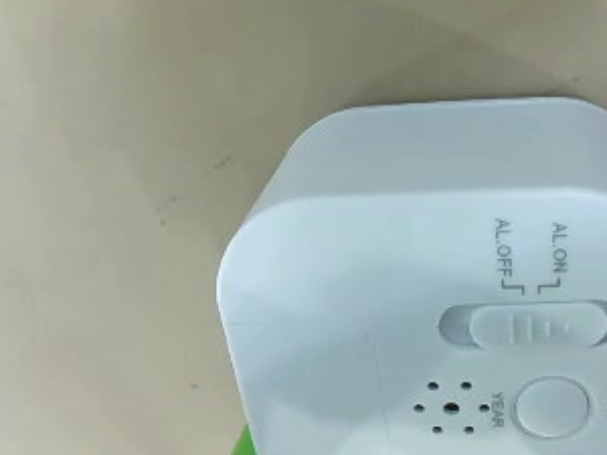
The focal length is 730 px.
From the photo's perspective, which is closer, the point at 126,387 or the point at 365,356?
the point at 365,356

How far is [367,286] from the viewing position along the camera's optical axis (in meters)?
0.10

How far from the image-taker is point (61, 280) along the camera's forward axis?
179 mm

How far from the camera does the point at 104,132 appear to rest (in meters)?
0.16

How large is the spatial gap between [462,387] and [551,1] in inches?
2.81

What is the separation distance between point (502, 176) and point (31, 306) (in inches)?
5.45

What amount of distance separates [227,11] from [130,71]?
0.03 metres

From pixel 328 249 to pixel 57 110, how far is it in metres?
0.09

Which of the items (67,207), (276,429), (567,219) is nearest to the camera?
(567,219)

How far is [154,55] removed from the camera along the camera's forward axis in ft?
0.48

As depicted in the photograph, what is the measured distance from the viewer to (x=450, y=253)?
0.09 m

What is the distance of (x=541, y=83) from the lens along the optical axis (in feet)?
0.42

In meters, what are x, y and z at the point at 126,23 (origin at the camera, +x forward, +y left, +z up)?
(0.147, 0.038, 0.042)

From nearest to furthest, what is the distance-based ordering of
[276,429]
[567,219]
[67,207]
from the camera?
1. [567,219]
2. [276,429]
3. [67,207]

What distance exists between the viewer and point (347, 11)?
5.27 inches

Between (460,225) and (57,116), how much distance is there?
10.6 centimetres

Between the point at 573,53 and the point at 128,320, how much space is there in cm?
11.9

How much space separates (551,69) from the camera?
0.13 m

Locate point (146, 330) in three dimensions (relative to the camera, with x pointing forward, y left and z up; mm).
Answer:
(178, 39, -25)

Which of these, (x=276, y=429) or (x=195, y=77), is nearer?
(x=276, y=429)

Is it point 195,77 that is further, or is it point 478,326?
point 195,77

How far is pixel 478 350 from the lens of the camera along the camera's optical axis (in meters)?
0.10

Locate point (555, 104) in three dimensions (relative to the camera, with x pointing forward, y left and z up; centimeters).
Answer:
(12.3, -4.4, 2.2)
